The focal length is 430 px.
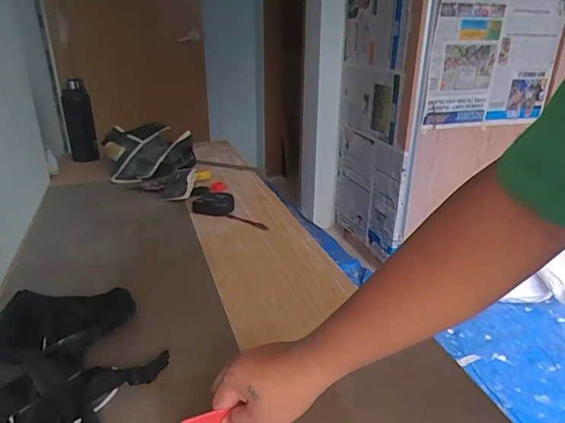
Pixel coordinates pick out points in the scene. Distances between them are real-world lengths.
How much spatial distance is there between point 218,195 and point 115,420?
25.21 inches

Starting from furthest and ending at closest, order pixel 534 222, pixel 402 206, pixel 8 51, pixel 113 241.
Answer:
pixel 402 206, pixel 8 51, pixel 113 241, pixel 534 222

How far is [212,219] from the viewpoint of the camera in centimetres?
104.2

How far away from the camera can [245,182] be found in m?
1.278

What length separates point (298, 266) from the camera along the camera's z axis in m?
0.828

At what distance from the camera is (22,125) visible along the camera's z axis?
127.4 centimetres

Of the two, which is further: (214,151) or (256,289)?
(214,151)

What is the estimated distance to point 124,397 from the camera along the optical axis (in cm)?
54.4

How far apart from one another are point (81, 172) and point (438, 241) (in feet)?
4.355

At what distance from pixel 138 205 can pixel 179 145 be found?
0.970ft

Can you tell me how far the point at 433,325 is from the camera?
370 mm

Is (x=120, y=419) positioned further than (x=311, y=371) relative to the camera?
Yes

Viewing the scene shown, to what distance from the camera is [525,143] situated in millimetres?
318

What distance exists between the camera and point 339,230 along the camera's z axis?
2.291 meters

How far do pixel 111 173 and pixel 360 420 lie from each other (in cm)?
108.4

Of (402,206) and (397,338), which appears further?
(402,206)

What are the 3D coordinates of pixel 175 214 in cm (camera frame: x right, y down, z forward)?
(-26.7, 0.7, 107.2)

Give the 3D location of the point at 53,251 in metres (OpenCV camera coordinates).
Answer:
(-0.472, 0.082, 0.885)

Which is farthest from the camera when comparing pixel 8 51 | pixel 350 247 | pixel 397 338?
pixel 350 247

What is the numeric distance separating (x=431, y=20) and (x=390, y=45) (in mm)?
194

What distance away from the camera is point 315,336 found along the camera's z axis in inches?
15.75

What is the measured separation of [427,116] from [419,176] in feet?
0.823

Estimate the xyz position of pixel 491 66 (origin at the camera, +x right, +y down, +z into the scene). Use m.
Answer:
(0.821, -0.570, 1.686)
